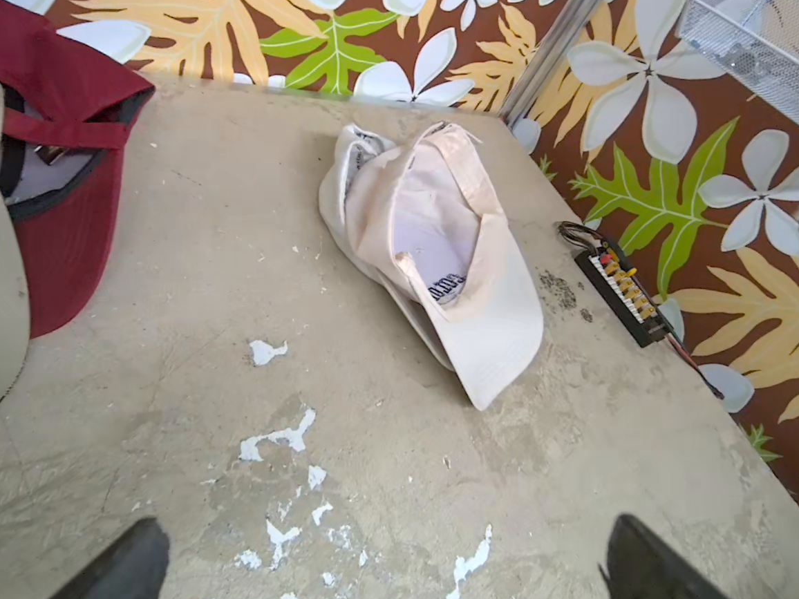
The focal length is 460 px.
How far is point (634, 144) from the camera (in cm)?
72.1
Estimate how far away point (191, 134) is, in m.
0.47
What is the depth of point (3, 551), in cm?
24.0
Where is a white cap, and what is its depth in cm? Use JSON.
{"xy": [394, 193], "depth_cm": 38.9}
